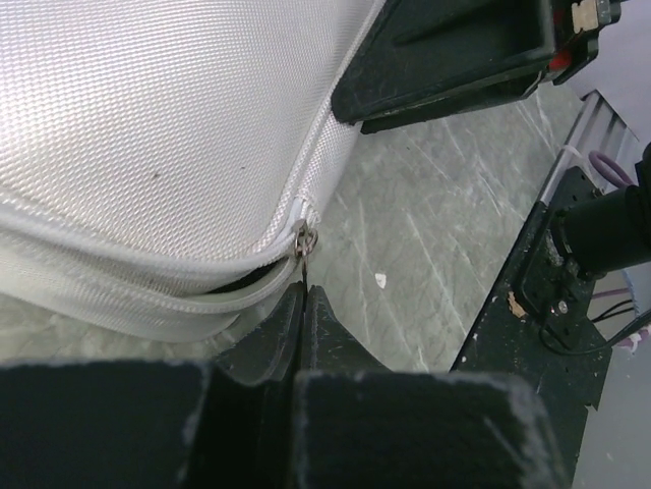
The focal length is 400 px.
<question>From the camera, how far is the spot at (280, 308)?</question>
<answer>I'd estimate 11.7 centimeters.</answer>
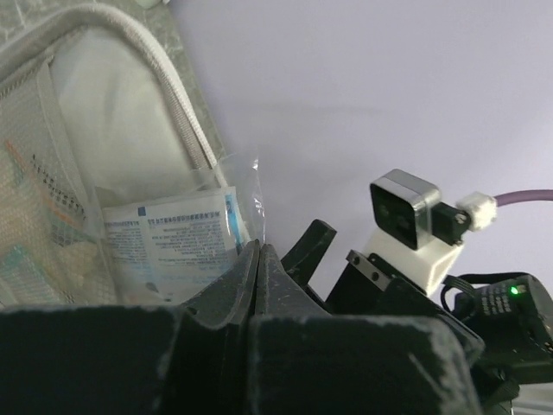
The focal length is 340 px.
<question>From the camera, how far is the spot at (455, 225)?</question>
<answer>I'd estimate 19.9 centimeters.</answer>
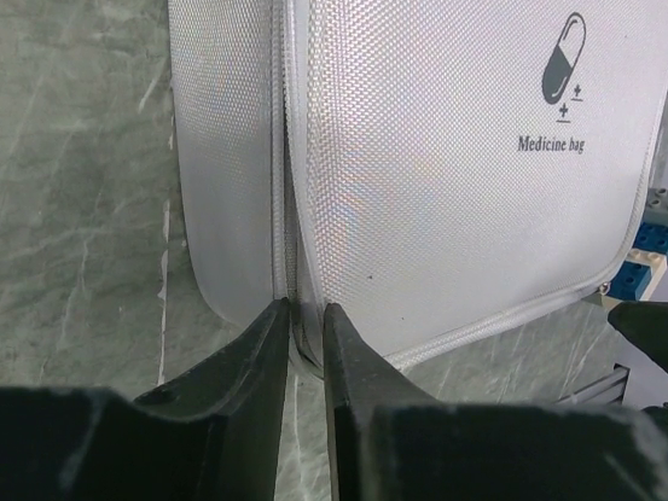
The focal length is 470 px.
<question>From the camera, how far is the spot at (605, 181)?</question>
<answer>I'd estimate 24.3 centimeters.</answer>
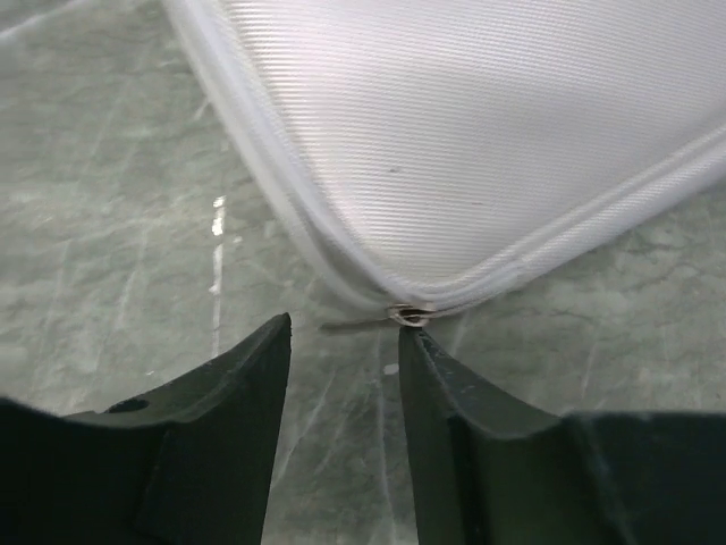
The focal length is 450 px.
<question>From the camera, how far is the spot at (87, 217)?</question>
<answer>I'd estimate 19.7 centimeters.</answer>
